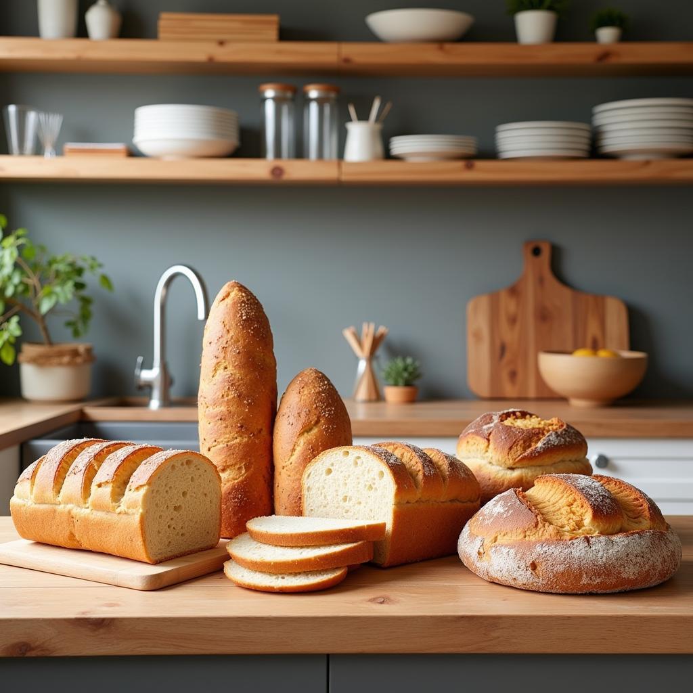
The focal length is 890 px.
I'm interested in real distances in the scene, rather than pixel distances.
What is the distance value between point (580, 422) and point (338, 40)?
1.50 meters

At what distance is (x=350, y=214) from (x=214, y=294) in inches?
21.0

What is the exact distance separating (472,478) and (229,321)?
37cm

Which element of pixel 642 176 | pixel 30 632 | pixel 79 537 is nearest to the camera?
pixel 30 632

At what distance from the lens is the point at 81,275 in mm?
2803

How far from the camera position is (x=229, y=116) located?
108 inches

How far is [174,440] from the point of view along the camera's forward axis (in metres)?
2.52

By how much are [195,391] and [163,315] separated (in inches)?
12.7

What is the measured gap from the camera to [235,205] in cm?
300

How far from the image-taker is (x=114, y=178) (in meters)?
2.71

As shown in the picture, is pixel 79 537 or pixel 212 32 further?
pixel 212 32

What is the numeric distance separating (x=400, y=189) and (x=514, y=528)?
85.7 inches

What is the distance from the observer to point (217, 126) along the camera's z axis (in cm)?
270

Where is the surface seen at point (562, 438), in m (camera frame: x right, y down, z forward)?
(0.28, 0.12, 1.14)

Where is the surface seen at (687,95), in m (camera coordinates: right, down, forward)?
(1.14, -0.84, 2.95)

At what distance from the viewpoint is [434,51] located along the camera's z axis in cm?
267

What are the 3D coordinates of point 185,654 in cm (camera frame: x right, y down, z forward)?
(-16, 30, 86)

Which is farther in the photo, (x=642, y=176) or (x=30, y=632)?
(x=642, y=176)

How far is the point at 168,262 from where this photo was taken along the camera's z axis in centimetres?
301

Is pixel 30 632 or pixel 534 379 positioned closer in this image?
pixel 30 632

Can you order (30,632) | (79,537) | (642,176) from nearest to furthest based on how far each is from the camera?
(30,632) < (79,537) < (642,176)

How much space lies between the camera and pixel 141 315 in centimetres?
303

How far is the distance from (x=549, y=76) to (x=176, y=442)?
66.9 inches
